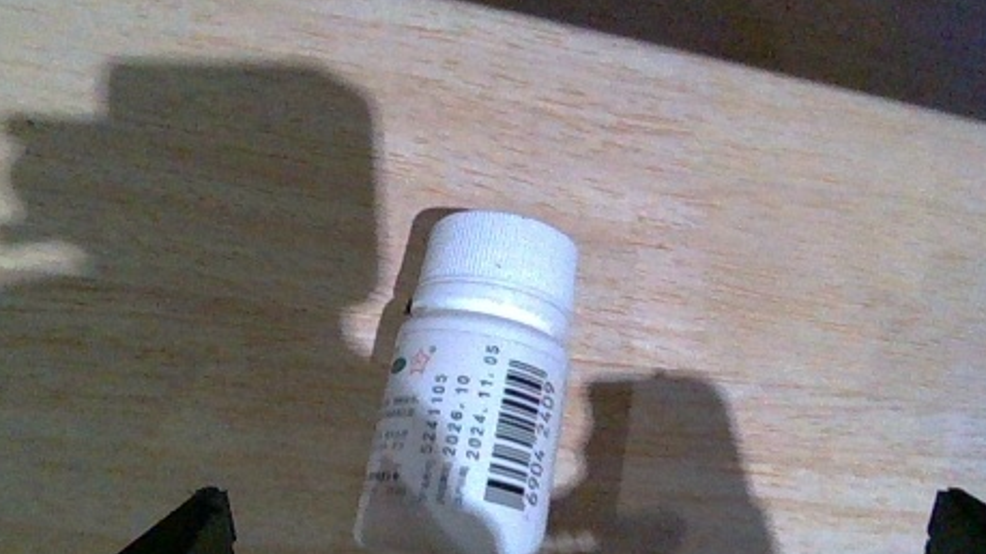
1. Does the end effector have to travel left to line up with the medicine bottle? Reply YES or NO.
YES
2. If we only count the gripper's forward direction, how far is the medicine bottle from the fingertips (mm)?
Approximately 31 mm.
